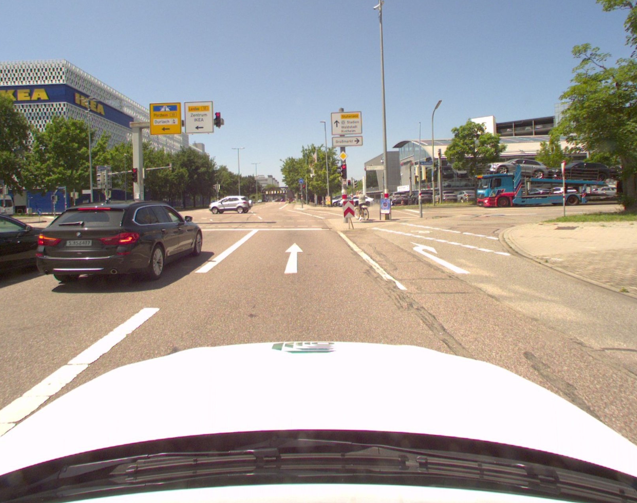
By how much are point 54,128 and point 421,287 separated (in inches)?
2619

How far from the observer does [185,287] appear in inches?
260

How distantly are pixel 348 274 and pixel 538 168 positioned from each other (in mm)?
31059

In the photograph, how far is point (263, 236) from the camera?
48.7 ft

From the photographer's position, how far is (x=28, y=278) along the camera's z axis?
759cm

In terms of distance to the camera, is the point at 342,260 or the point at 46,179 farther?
the point at 46,179

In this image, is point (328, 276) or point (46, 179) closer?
point (328, 276)

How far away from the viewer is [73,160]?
185 ft

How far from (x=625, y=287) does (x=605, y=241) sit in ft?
19.2

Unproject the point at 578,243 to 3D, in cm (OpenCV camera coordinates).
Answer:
(747, -28, 1161)

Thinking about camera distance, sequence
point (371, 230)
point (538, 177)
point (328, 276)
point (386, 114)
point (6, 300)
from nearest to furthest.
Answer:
point (6, 300)
point (328, 276)
point (371, 230)
point (386, 114)
point (538, 177)

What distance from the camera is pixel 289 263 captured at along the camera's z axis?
897 centimetres

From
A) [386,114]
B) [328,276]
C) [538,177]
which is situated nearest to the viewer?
[328,276]

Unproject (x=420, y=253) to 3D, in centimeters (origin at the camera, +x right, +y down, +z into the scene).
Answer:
(267, 3, 1050)

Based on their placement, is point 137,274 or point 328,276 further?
point 328,276

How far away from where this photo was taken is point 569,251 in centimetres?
1031

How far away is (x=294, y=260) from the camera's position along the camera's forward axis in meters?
9.40

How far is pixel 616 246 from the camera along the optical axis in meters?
10.6

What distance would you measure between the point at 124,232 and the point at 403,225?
15.1 meters

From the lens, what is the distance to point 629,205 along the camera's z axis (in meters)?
19.3

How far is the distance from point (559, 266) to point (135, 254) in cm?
866

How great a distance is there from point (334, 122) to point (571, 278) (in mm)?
15369

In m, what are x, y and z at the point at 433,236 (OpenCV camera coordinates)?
(4.23, -0.60, 14.60)
